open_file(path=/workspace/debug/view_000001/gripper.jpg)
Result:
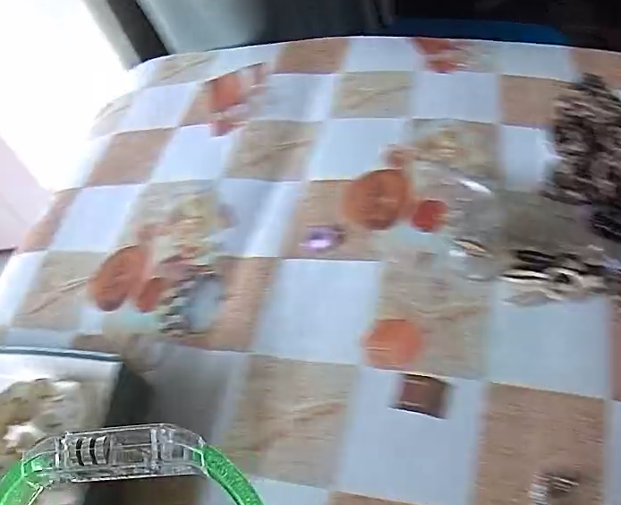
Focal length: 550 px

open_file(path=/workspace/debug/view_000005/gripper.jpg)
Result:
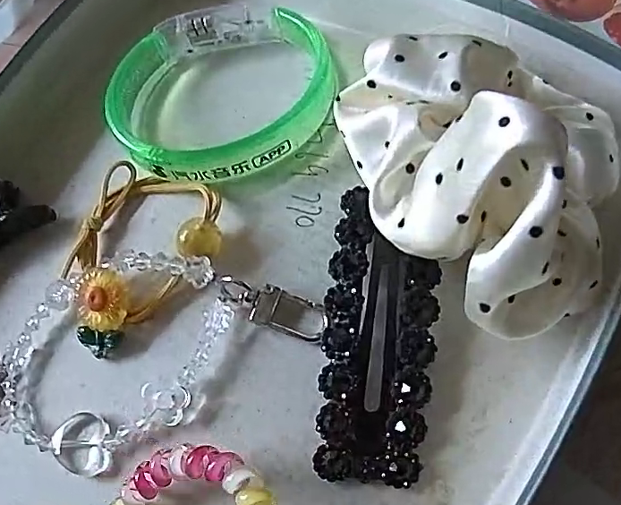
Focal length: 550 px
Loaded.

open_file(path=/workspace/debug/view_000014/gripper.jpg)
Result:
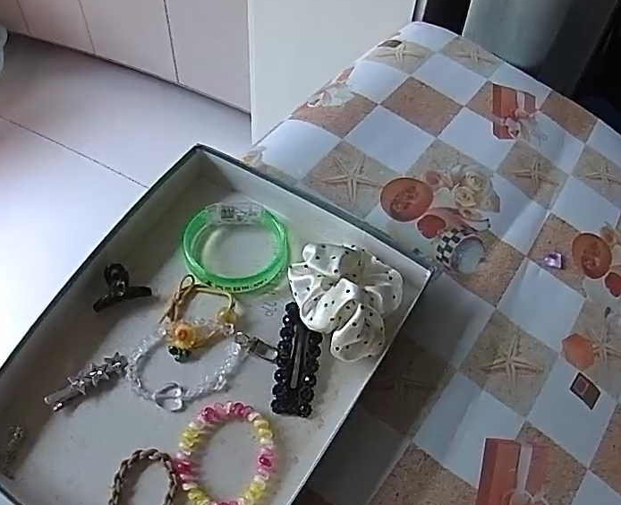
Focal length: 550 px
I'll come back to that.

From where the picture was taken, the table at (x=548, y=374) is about 390 mm away.
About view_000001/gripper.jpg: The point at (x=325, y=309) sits 303 mm from the camera.
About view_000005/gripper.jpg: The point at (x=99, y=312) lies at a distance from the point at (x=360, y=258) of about 76 mm.
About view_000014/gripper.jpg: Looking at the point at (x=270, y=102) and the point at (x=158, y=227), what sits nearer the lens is the point at (x=158, y=227).
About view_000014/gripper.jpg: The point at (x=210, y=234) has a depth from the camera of 424 mm.
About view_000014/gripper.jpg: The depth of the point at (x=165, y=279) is 400 mm.
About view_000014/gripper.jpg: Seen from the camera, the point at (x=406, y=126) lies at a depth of 520 mm.
